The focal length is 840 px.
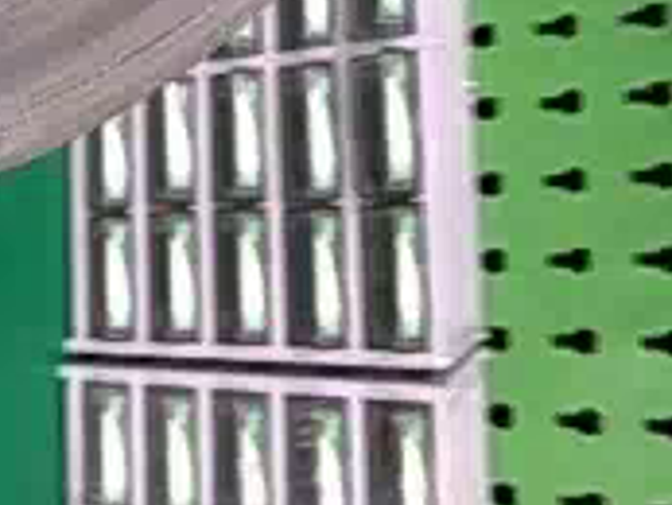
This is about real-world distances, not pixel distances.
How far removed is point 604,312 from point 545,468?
0.10 metres

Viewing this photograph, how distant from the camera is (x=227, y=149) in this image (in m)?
0.46

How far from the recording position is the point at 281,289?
449mm

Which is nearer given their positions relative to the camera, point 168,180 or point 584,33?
point 168,180

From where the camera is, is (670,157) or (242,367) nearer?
(242,367)

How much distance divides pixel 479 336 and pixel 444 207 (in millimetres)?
121

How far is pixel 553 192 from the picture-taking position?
559 mm

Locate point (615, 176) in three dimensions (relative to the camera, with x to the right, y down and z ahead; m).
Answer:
(0.165, -0.048, 0.550)

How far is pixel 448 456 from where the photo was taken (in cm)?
43.4

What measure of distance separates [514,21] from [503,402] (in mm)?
243

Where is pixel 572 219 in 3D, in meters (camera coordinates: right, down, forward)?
(0.141, -0.022, 0.557)

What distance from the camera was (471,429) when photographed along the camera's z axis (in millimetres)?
512

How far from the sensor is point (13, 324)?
1.459 feet

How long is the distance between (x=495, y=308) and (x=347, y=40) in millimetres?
215

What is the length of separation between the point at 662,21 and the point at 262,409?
1.120 ft

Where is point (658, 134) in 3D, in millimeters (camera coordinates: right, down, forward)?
(187, -72, 543)

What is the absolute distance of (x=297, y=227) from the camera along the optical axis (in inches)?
17.60

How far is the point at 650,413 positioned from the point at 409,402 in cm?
18.7

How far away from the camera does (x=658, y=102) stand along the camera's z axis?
21.85 inches

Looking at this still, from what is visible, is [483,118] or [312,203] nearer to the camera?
[312,203]

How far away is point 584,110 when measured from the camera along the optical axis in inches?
21.77
